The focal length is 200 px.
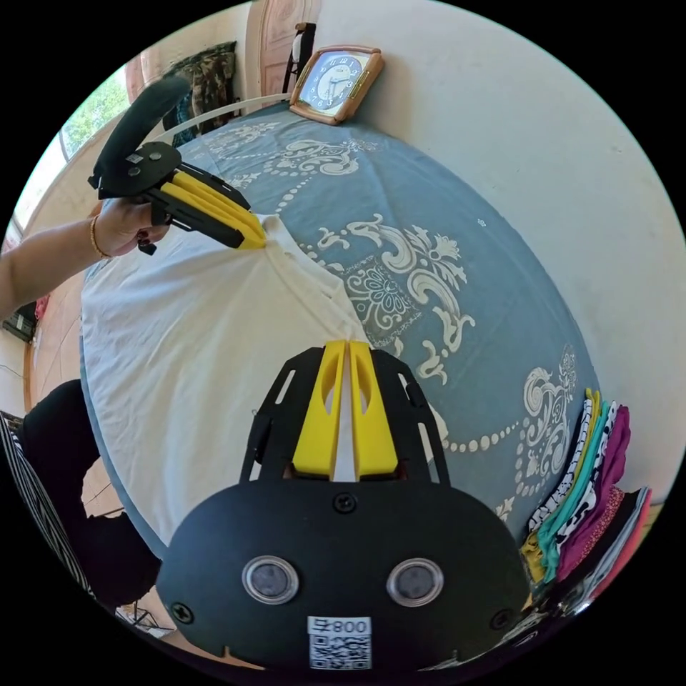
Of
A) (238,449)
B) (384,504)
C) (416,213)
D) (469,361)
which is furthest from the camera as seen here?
(416,213)

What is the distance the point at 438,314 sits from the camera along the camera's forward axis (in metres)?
0.296

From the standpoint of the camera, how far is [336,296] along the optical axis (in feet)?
0.888

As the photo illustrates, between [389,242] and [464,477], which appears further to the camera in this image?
[389,242]

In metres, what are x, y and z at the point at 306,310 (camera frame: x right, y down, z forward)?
(-0.048, -0.050, 0.263)

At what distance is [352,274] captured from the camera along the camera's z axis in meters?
0.299

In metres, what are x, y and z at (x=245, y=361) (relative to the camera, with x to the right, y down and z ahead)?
(-0.125, 0.017, 0.241)

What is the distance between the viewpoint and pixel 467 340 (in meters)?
0.289

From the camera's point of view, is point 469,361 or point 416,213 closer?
point 469,361

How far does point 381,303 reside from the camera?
29.1cm

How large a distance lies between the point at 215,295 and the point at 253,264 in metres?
0.074

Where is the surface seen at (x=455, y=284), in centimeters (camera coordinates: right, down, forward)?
(20.4, -11.4, 31.5)

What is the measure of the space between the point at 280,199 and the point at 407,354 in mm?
387

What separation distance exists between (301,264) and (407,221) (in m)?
0.237

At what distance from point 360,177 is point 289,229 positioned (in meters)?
0.244

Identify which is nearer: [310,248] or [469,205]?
[310,248]

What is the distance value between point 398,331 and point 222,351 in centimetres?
24.7

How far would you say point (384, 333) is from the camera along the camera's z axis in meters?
0.279

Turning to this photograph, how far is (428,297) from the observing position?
30.1 cm

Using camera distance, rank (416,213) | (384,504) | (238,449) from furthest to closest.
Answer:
1. (416,213)
2. (238,449)
3. (384,504)

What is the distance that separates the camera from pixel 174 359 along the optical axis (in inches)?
9.04

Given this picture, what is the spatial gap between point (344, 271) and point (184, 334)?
0.853 ft

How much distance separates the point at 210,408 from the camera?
21.9 cm
